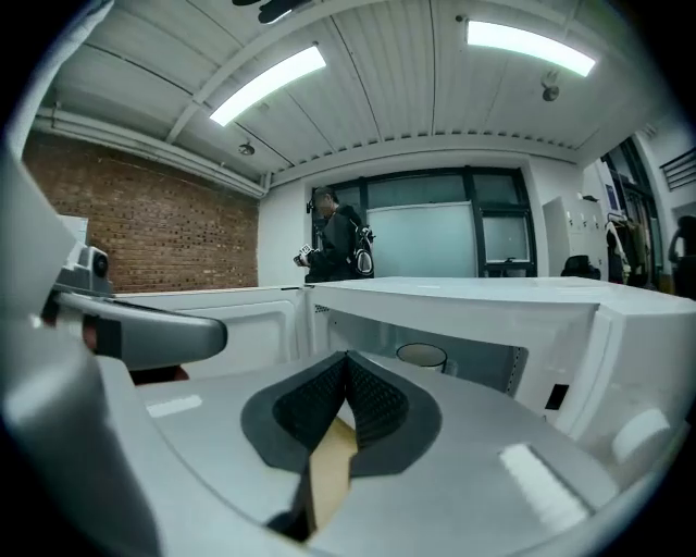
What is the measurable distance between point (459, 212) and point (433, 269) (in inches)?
35.98

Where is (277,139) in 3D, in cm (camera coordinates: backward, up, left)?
(-184.6, 196.2, 102.0)

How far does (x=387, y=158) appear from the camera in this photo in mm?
2059

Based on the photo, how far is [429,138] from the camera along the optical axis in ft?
5.71

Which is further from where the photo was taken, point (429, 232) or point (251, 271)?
point (251, 271)

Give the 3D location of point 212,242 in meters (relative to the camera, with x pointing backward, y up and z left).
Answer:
(-2.229, 0.570, 2.250)

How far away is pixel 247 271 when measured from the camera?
295.4 cm

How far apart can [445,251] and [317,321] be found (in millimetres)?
2354

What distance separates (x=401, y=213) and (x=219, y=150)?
300.4cm

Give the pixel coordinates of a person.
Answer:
(338,235)

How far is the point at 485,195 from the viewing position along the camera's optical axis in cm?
183.1

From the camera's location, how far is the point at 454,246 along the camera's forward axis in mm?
2064

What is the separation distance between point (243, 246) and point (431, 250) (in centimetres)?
327.7

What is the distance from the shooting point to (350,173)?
2400 millimetres

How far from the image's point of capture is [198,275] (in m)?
2.04

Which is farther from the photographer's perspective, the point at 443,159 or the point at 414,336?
the point at 443,159

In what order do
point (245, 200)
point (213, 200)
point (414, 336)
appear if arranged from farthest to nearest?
point (245, 200), point (213, 200), point (414, 336)

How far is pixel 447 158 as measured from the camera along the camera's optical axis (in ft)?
5.94

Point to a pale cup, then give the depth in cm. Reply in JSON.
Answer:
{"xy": [420, 354], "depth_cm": 24.2}
